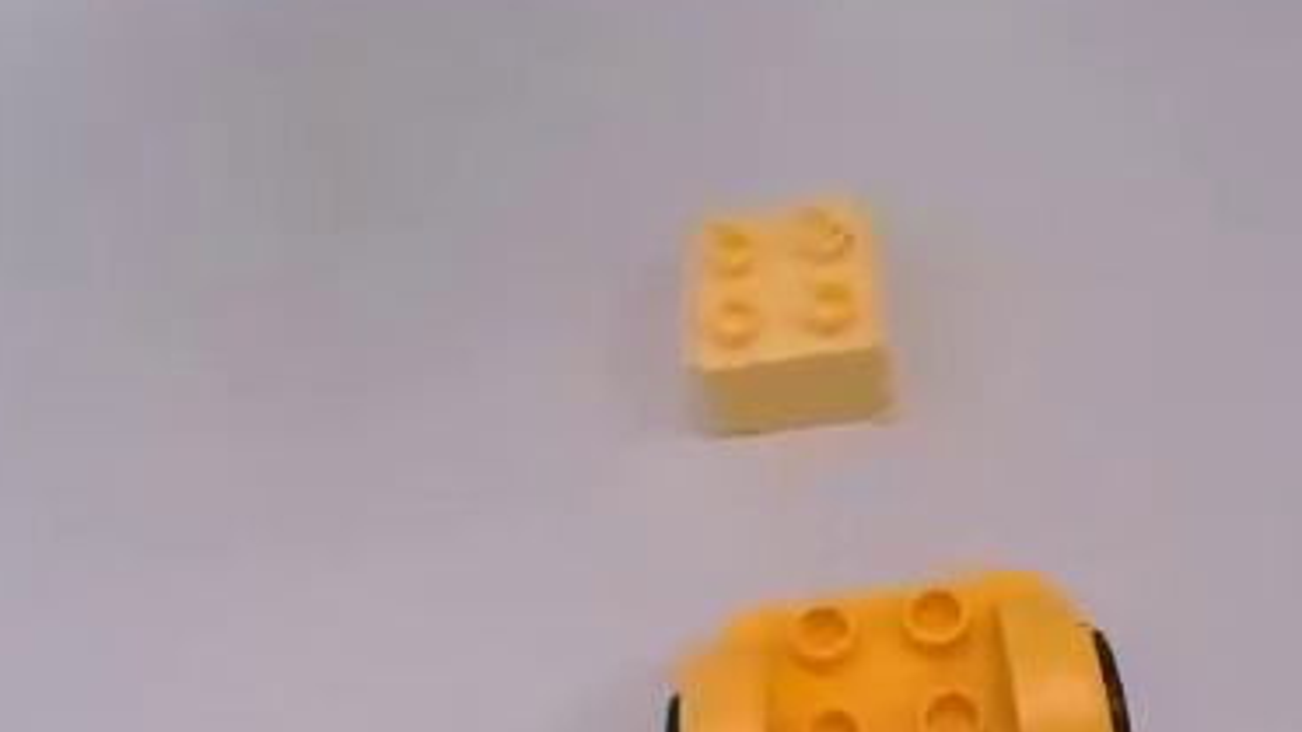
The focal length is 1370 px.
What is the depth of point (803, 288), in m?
0.231
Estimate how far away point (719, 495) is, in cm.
23.6
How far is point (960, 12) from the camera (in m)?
0.297
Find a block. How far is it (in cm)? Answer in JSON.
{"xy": [792, 320], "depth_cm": 22.9}
